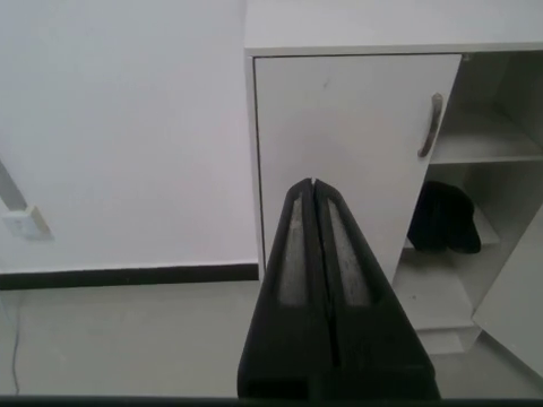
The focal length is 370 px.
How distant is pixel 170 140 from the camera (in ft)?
3.043

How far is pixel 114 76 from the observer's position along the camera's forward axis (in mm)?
821

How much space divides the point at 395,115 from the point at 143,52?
549 mm

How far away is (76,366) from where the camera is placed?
108.2cm

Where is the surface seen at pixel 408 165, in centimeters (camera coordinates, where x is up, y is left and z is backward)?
(6.3, -22.8, -60.7)

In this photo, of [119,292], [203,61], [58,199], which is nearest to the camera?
[203,61]

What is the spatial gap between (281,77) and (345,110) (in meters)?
0.107

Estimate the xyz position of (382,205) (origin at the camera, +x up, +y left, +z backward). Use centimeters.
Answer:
(-0.3, -20.1, -66.2)

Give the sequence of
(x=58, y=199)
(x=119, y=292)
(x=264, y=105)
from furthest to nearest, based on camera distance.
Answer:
1. (x=119, y=292)
2. (x=58, y=199)
3. (x=264, y=105)

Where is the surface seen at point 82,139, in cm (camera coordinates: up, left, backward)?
(15.6, 46.1, -91.8)

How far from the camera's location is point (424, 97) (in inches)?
20.78

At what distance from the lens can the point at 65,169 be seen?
3.185 ft

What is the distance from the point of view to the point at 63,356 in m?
1.102

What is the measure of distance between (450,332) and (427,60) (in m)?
0.899

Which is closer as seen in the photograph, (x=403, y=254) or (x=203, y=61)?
(x=203, y=61)

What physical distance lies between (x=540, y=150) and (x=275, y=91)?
58.0 cm

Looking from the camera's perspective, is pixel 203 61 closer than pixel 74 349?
Yes

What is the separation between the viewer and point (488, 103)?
2.891ft

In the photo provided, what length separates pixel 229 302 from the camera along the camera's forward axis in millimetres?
1217

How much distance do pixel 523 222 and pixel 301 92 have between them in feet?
2.000

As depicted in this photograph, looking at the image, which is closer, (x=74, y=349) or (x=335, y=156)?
(x=335, y=156)

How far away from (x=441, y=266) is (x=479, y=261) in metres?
0.149

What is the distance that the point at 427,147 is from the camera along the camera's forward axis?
573 millimetres
